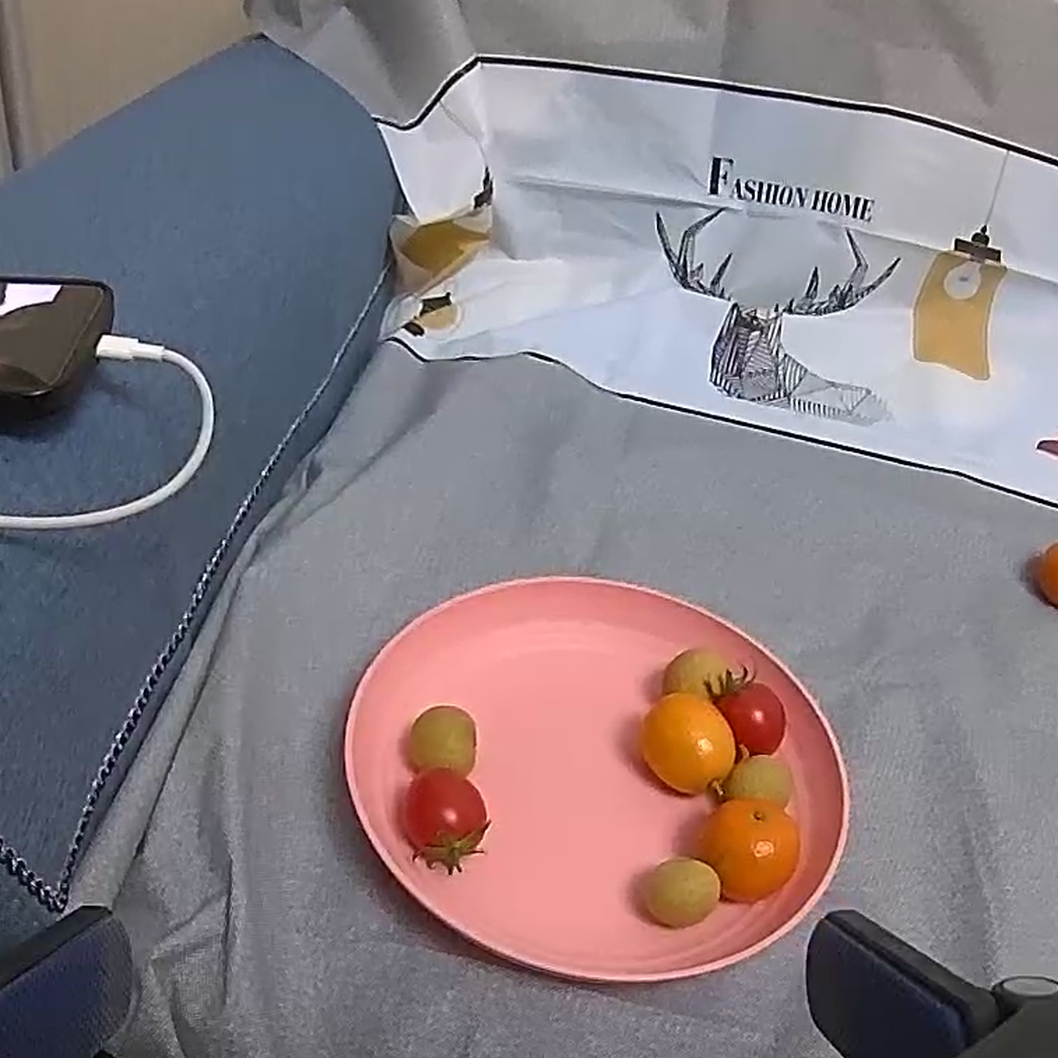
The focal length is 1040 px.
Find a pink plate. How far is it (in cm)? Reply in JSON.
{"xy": [554, 663], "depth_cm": 45.0}
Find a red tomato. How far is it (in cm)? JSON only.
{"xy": [445, 815], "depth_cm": 37.1}
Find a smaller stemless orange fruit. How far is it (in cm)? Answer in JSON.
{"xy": [748, 840], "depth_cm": 36.7}
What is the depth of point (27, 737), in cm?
29.6
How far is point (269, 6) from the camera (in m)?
0.649
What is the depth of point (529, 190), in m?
0.689
